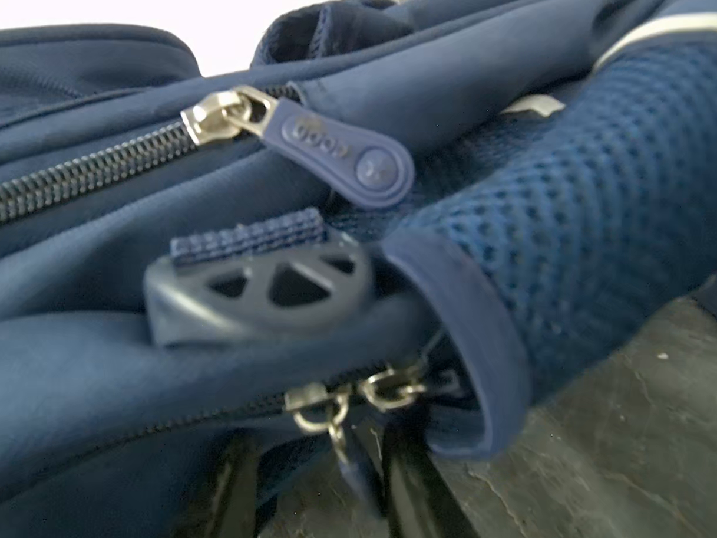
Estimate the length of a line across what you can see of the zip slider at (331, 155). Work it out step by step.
Physical span: about 5.1 cm
Edge pixels: (197, 104), (411, 185)
Span in pixels = sqrt((411 - 197)^2 + (185 - 104)^2) = 229 px
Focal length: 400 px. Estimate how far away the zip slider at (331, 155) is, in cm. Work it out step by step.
Depth = focal length * physical span / span in pixels = 400 * 5.1 / 229 = 8.9 cm
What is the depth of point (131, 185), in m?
0.089
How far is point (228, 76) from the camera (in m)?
0.100
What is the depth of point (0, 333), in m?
0.068
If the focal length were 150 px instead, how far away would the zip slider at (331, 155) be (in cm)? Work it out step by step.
Depth = focal length * physical span / span in pixels = 150 * 5.1 / 229 = 3.3 cm
